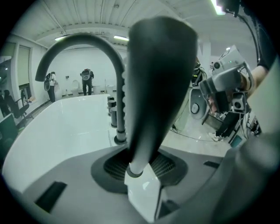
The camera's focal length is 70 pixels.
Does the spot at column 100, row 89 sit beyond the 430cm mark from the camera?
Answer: No.
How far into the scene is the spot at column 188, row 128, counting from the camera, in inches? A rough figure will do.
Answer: Its depth is about 49in.
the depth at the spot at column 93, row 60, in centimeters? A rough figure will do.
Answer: 230cm or so.
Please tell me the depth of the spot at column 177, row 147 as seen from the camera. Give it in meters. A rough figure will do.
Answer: Close to 0.85m.
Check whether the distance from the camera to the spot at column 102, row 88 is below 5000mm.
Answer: Yes.
